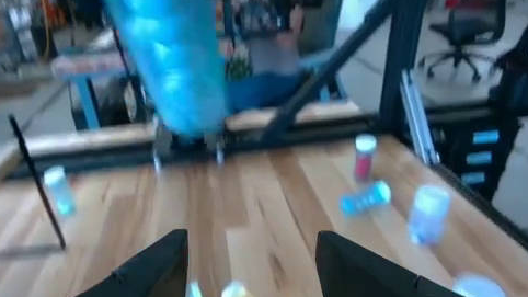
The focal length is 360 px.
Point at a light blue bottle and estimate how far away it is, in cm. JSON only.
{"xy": [374, 197], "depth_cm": 45.7}
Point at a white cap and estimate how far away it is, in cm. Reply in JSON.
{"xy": [367, 143], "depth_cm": 48.6}
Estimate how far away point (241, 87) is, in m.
0.578
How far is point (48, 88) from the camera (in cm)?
418.8
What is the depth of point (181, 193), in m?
0.536
